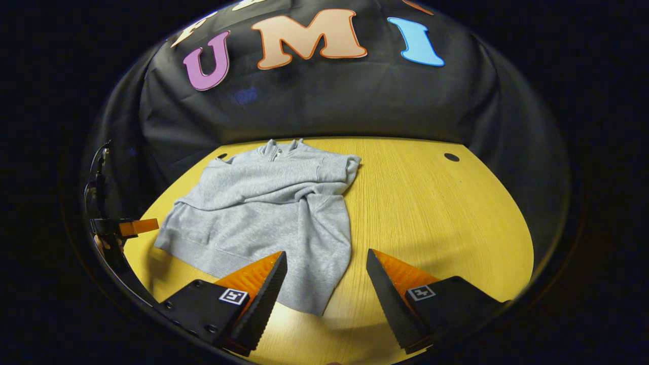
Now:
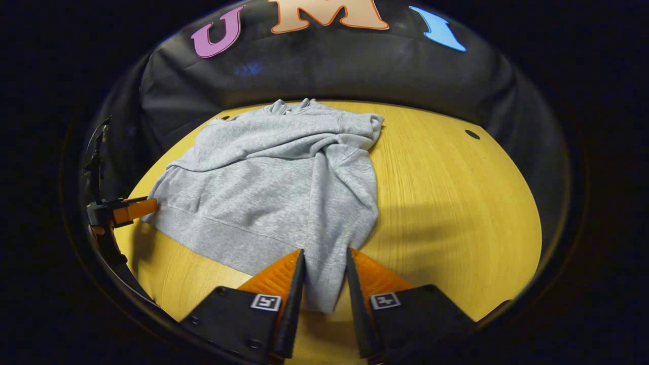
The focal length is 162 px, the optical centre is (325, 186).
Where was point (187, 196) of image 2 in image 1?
[199, 232]
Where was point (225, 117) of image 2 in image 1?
[223, 155]
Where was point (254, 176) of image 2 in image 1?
[251, 218]
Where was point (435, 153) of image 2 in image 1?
[407, 186]
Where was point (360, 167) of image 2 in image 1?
[333, 211]
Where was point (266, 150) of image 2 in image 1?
[259, 196]
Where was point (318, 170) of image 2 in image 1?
[301, 216]
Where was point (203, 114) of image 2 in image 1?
[202, 148]
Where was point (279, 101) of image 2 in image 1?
[270, 142]
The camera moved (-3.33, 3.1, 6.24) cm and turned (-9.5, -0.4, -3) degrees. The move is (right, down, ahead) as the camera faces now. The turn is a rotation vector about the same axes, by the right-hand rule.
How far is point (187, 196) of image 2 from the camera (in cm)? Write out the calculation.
In image 1: (199, 232)
Lens distortion: too large to triangulate
Estimated depth ≈ 19.3 cm
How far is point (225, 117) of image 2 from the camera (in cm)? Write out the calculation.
In image 1: (223, 155)
Lens distortion: too large to triangulate
Estimated depth ≈ 49.9 cm
